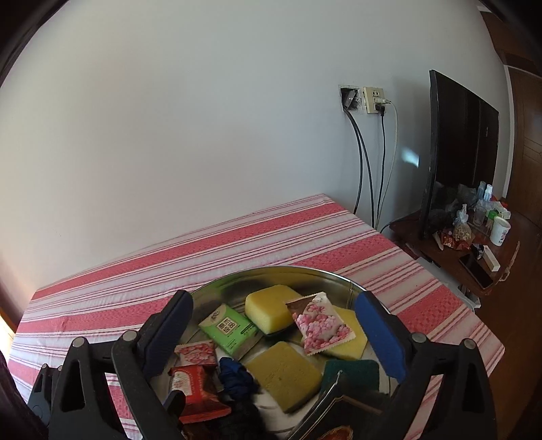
Out of the pink floral packet seen at (x=322, y=323) and the striped tablecloth seen at (x=237, y=243), closest to the camera is the pink floral packet.
Out of the wall socket seen at (x=370, y=98) and the round metal tin seen at (x=216, y=282), closest to the camera is the round metal tin.
Out of the green tissue pack seen at (x=230, y=328) and the red snack packet seen at (x=193, y=386), closest to the camera is the red snack packet.
Out of point (x=373, y=81) and point (x=413, y=254), closest to the camera is point (x=373, y=81).
Out of point (x=169, y=148) and point (x=226, y=286), closest to the camera is point (x=226, y=286).
By my estimate, point (x=105, y=209) is 0.41 m from the camera.
The real-world distance between point (x=373, y=81) and the red snack packet seen at (x=193, y=386) is approximately 0.76 m.
